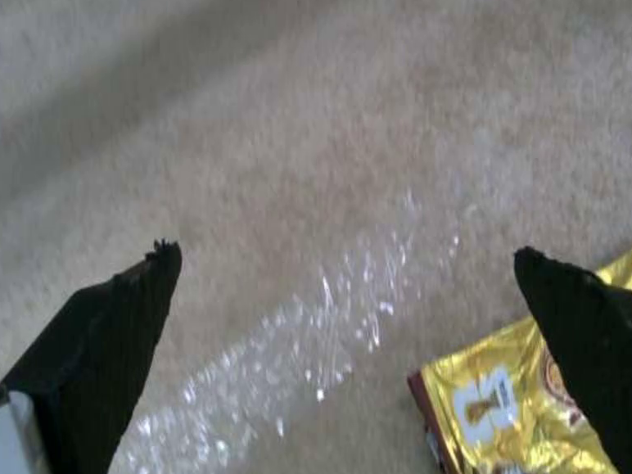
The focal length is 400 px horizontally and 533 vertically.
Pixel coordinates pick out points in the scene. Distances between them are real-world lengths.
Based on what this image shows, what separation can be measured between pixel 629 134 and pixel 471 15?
0.120m

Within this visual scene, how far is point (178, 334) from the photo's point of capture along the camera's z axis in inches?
8.42

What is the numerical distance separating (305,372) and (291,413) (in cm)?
1.7

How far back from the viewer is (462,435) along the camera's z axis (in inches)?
6.64

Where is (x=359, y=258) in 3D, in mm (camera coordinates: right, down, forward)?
(25, 9, 223)

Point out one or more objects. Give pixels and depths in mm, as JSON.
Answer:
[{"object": "carpet", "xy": [268, 126], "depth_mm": 268}, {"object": "gold wrapper", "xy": [513, 421], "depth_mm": 171}]

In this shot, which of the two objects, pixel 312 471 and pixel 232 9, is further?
pixel 232 9

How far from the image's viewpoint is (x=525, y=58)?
0.275 m

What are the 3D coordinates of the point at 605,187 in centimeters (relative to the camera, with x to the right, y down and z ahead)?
(16.7, -2.1, 22.9)

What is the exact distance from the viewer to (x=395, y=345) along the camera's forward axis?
0.202 metres

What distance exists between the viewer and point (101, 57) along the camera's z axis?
0.311 m

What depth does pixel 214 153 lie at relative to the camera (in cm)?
26.2

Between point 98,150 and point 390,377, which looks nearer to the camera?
point 390,377

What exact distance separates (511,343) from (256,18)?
0.820 feet

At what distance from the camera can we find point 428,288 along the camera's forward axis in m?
0.212

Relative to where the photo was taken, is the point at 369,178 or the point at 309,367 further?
the point at 369,178

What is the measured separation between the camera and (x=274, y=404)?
0.195 meters

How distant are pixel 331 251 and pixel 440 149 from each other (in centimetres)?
8.6
